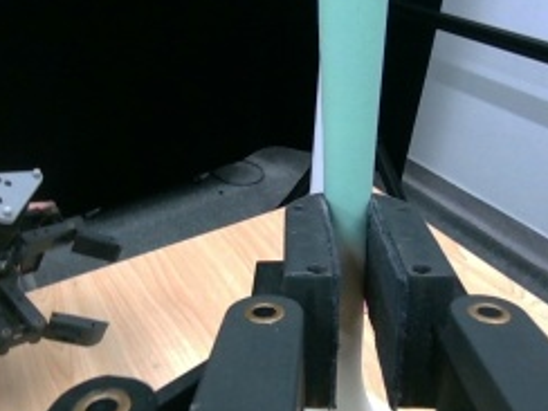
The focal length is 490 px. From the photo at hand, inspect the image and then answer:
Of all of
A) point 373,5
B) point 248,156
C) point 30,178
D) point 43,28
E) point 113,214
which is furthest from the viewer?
point 248,156

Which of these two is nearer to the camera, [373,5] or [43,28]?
[373,5]

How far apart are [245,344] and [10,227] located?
0.337 meters

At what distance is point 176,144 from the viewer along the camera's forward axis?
1.707 m

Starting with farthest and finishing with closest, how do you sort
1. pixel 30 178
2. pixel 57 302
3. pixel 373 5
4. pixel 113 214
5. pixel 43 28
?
1. pixel 113 214
2. pixel 43 28
3. pixel 57 302
4. pixel 30 178
5. pixel 373 5

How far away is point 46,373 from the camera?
0.455m

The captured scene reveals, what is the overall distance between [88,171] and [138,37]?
448 millimetres

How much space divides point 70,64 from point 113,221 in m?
0.546

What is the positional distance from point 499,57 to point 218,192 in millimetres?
1067

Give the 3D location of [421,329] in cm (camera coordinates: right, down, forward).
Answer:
(2.3, 2.0, 7.6)

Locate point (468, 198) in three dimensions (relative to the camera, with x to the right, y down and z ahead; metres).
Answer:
(0.702, -0.024, 1.719)

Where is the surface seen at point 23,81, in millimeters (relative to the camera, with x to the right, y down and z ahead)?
(-660, -327, 1329)

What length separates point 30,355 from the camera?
472mm

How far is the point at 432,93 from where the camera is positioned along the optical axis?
1.721 m

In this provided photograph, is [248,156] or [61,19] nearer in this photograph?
[61,19]

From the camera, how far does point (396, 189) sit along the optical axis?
1.611m

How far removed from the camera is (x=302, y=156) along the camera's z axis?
82.93 inches

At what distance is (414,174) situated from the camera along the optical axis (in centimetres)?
189.7

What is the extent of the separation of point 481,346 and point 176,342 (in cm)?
45.9

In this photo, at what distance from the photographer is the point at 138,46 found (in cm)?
145.1

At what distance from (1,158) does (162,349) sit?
116.3 cm

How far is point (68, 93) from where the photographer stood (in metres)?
1.410

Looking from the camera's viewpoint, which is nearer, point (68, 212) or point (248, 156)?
point (68, 212)
